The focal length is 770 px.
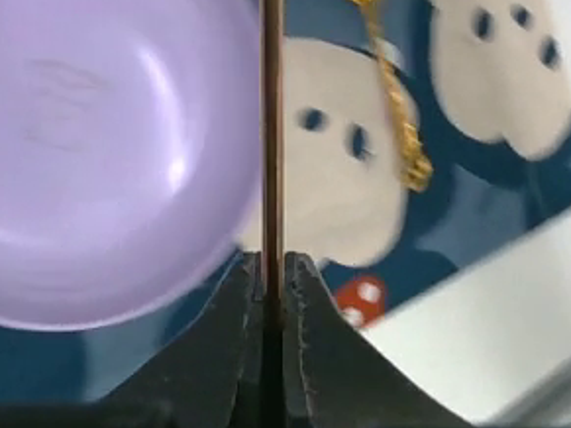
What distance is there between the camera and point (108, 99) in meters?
0.368

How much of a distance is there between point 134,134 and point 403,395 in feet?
1.015

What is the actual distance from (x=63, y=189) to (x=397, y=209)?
0.628 feet

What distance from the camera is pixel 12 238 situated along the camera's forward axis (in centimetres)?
35.2

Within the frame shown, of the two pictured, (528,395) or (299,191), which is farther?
(528,395)

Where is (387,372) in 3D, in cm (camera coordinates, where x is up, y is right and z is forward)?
(-1.8, 1.2, 9.1)

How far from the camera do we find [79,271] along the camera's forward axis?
0.363 meters

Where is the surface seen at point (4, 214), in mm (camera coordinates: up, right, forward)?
(0, -129, 350)

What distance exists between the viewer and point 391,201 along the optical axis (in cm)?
44.6

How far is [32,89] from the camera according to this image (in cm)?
35.2

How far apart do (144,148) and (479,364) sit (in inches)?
9.96

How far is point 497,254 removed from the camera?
1.594 feet

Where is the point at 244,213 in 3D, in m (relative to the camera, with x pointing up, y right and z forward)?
(0.001, -0.021, 0.381)

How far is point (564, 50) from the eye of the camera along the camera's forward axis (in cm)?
50.5

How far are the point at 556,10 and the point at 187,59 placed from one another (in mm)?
263

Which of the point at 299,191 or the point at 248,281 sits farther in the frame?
the point at 299,191

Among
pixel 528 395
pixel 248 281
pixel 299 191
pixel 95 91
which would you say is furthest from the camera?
pixel 528 395

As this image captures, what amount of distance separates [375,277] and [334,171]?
0.066 m

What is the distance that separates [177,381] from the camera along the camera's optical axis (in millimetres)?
86

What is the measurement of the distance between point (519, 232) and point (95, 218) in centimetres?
27.0

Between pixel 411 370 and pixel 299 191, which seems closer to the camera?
pixel 299 191

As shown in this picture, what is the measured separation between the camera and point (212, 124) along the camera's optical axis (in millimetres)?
389

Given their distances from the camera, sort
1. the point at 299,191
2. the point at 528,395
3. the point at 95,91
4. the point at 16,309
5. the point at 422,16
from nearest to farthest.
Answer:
1. the point at 16,309
2. the point at 95,91
3. the point at 299,191
4. the point at 422,16
5. the point at 528,395
